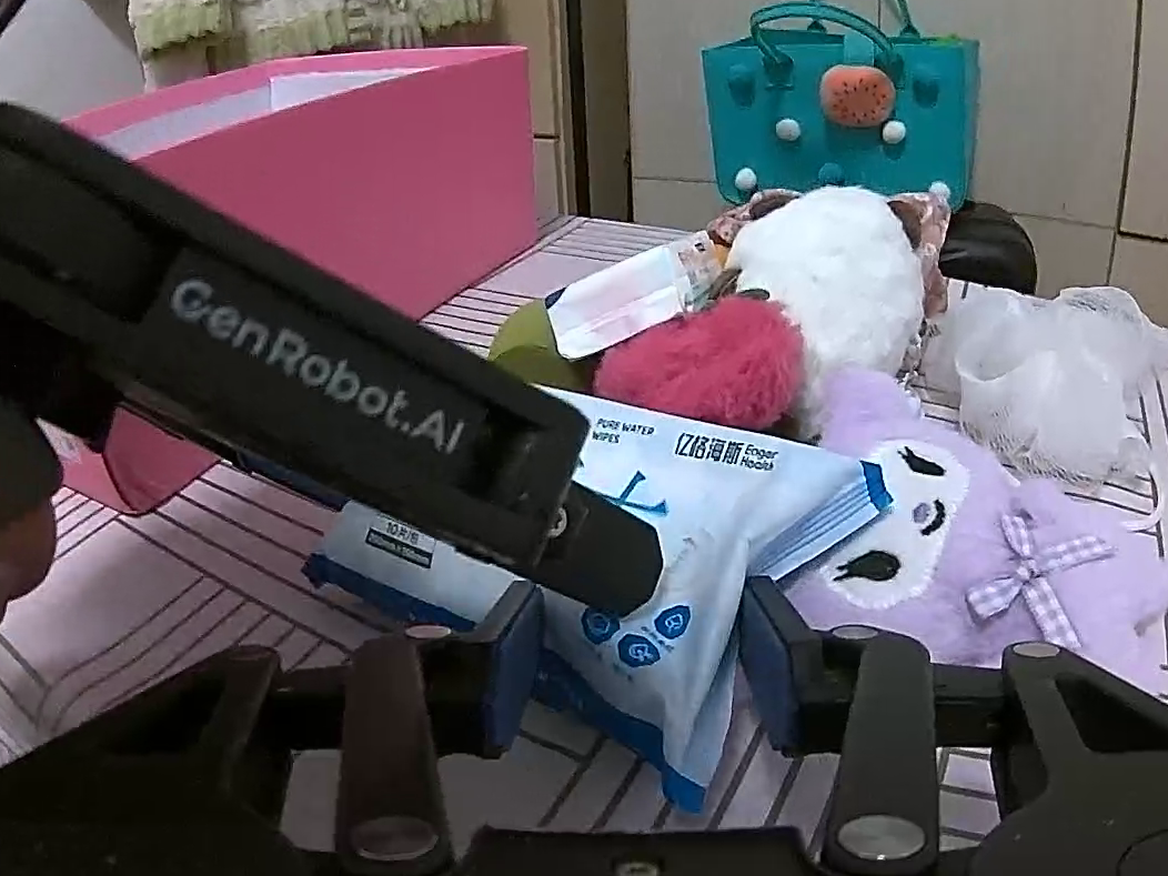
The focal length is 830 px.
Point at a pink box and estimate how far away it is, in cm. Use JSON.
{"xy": [391, 167], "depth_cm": 32.3}
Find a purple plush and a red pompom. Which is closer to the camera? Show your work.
Purple plush: pixel (977, 563), depth ≈ 16.9 cm
Red pompom: pixel (724, 362), depth ≈ 22.5 cm
Depths: 16.9 < 22.5
Closer to the camera: purple plush
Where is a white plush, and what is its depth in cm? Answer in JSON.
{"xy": [835, 257], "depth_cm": 25.3}
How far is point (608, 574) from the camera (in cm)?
13.0
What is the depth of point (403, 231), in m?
0.341
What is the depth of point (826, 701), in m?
0.095
